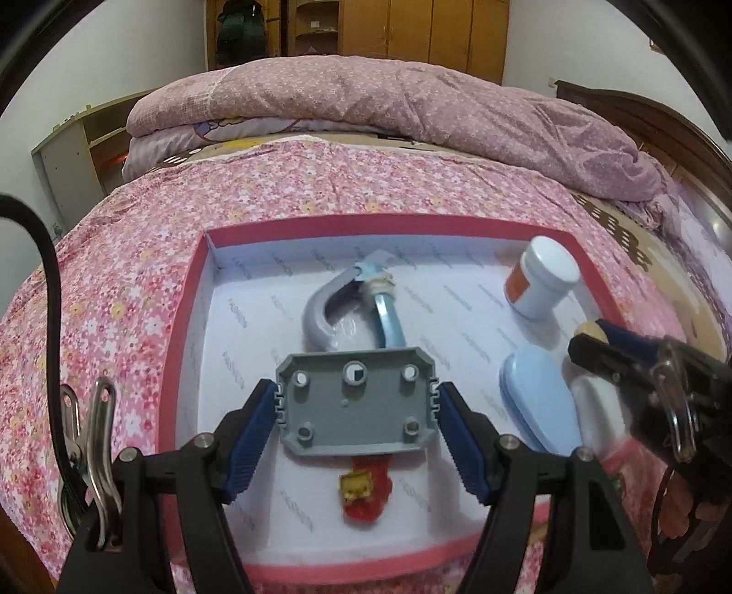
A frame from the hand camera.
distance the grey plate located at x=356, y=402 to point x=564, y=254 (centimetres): 15.8
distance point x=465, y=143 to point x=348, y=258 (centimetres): 51.6
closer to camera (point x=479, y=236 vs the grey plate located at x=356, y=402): grey plate located at x=356, y=402
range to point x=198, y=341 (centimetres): 13.4
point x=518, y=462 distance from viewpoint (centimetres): 6.2
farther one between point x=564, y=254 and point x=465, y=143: point x=465, y=143
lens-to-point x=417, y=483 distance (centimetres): 11.0
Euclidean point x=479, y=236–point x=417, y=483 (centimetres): 16.3
